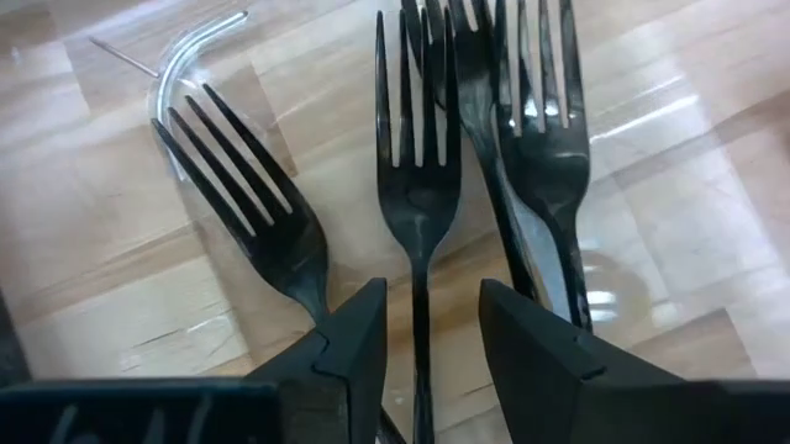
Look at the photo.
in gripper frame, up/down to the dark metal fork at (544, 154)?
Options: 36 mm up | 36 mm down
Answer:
36 mm up
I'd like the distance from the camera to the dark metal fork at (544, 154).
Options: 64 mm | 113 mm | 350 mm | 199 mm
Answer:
113 mm
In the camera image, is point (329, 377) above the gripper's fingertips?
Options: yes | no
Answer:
no
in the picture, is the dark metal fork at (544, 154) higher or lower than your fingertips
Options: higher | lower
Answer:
higher
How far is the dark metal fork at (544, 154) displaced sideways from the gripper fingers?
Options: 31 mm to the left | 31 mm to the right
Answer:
31 mm to the right
